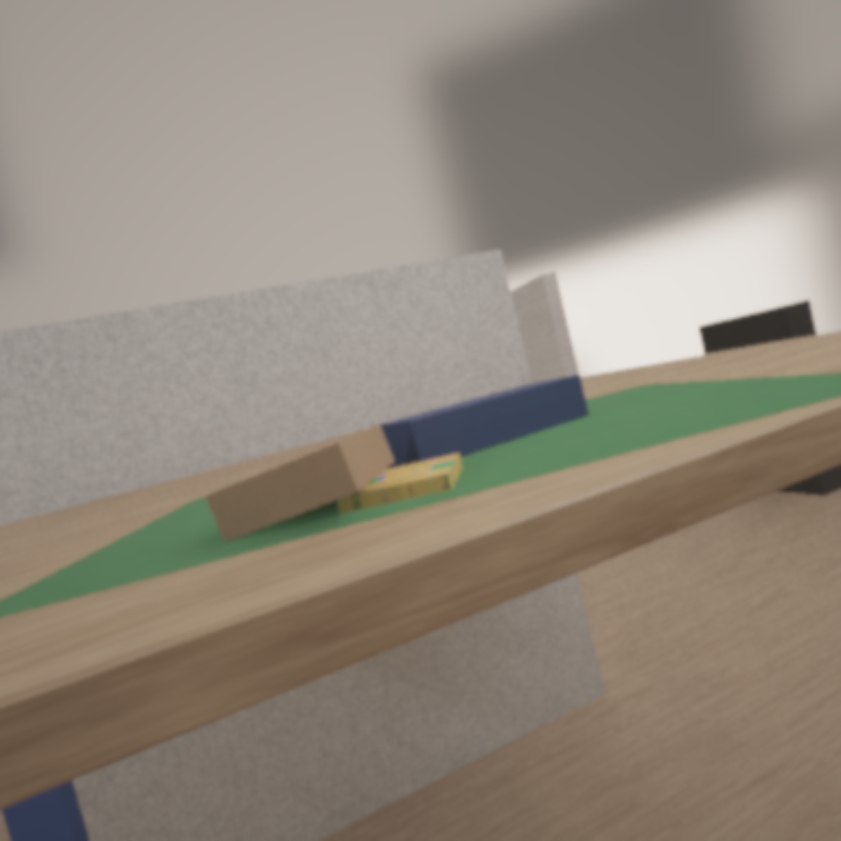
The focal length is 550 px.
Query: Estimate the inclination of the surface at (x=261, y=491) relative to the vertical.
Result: 0°.
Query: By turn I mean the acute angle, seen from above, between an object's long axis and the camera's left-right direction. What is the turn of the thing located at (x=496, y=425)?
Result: 28°.
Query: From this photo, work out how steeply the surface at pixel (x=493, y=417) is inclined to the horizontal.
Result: 90°.
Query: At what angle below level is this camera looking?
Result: 3°.
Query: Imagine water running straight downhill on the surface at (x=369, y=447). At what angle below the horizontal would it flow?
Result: 82°.
